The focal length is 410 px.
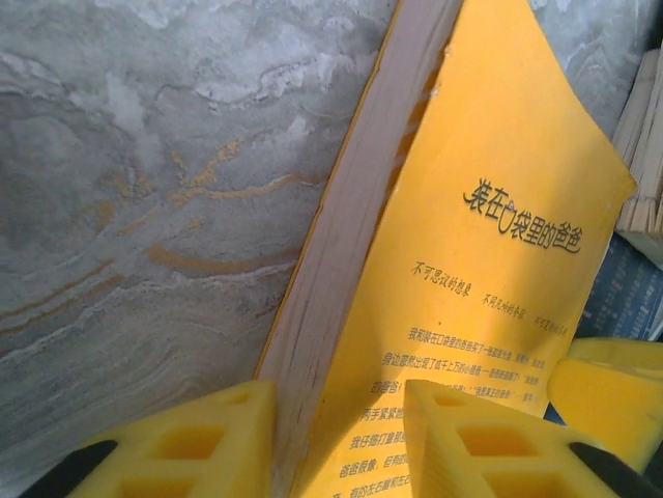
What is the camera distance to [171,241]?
82 mm

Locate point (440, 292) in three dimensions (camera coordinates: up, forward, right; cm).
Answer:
(-1.1, 10.7, 2.7)

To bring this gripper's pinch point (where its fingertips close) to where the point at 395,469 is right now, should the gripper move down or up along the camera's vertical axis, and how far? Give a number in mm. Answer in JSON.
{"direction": "down", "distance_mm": 28}

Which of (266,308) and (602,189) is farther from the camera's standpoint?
(602,189)

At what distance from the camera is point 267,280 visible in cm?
9.7

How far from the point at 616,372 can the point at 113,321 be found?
0.464 feet

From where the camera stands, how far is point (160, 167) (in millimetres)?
78

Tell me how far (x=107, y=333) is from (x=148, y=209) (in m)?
0.025

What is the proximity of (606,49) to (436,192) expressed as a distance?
0.446ft

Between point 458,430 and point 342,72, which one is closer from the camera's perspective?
point 458,430

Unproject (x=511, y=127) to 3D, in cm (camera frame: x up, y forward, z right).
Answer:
(3.3, 10.8, 4.7)

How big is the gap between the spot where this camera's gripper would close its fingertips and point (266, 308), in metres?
0.028

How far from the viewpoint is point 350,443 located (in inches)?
3.93

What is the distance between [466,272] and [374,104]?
0.051 meters

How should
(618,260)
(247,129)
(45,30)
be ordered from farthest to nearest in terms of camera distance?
(618,260), (247,129), (45,30)

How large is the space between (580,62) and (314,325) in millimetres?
153

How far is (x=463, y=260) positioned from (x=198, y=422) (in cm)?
7.5

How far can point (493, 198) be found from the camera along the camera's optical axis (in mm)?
112

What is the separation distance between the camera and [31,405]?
0.073 metres

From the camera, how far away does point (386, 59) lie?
9.6 cm

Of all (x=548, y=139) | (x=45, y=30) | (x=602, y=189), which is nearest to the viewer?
(x=45, y=30)

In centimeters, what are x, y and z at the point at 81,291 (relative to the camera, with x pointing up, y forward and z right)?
(-0.8, 7.4, -4.7)

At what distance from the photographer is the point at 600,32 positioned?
16.4 cm

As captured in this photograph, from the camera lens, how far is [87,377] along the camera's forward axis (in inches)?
3.06

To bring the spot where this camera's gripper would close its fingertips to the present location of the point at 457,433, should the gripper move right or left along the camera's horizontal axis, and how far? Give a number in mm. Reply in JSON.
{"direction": "right", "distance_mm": 19}

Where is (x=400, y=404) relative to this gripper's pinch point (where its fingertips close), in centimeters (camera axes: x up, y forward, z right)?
(-0.7, 1.6, 1.6)

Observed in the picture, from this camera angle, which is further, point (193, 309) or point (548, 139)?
point (548, 139)
